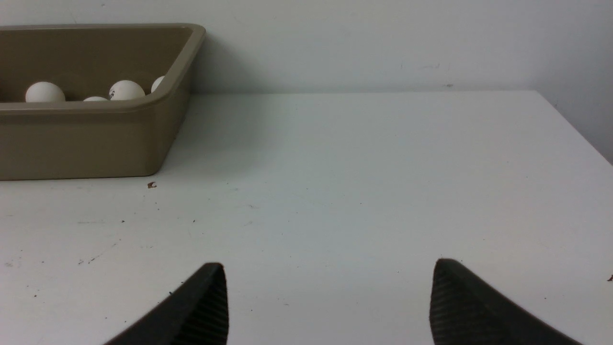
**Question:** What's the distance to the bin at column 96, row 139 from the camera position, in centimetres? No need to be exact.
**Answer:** 38cm

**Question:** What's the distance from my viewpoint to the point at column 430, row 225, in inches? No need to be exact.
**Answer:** 15in

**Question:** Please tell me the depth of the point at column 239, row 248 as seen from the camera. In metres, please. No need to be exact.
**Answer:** 0.35m

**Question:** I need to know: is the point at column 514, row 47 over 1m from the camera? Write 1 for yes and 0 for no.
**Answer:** 0

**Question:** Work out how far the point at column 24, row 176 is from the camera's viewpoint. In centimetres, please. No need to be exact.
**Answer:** 41cm

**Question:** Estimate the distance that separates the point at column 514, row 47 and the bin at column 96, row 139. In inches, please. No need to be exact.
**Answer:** 20in

